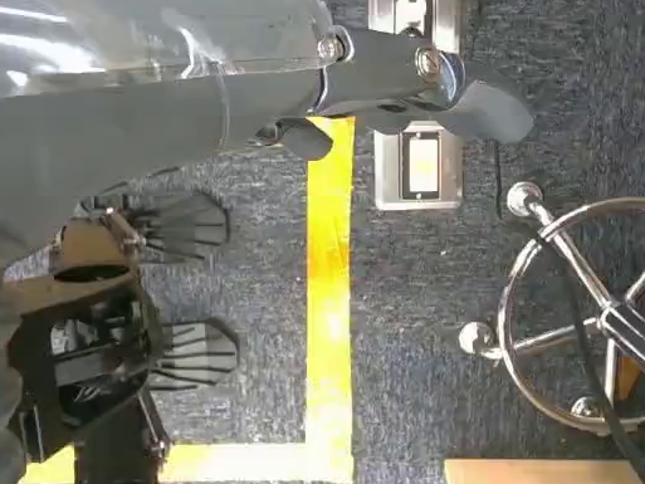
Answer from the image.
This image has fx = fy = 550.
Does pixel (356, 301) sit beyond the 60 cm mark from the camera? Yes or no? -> yes
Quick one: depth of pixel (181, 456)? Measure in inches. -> The camera is 32.8 in from pixel (181, 456).
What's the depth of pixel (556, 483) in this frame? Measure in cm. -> I'd say 73.0 cm.
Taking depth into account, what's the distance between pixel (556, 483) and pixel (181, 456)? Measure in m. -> Looks like 0.541 m.
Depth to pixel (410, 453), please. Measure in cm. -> Close to 80.2 cm.
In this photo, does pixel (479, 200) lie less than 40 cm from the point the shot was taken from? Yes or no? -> no
